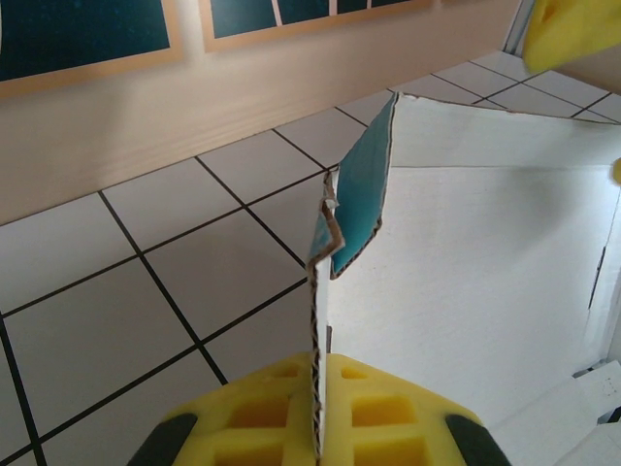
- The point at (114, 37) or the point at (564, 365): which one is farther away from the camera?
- The point at (114, 37) is the farther one.
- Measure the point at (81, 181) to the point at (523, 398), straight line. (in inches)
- About 15 in.
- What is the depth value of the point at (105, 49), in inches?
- That's 12 in.
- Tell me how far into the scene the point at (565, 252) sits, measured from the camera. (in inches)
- About 7 in from the camera.
